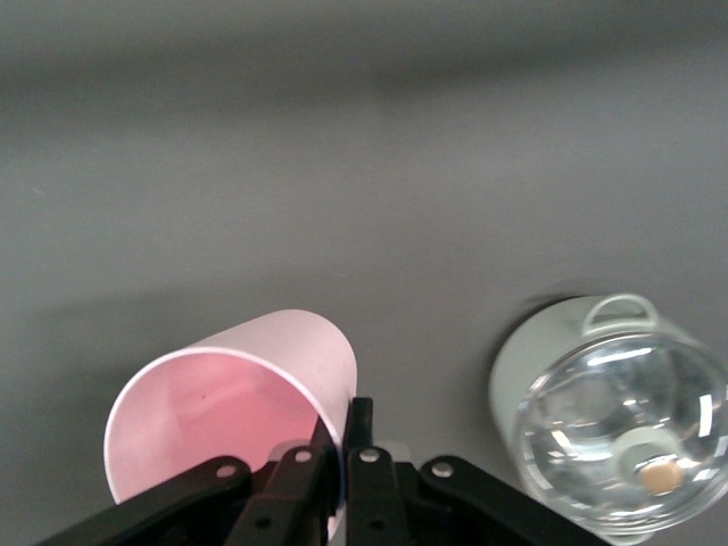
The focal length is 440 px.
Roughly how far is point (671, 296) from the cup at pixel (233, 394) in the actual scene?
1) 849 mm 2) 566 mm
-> 2)
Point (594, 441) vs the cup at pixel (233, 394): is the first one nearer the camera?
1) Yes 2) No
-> 2)
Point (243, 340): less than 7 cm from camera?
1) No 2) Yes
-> 1)
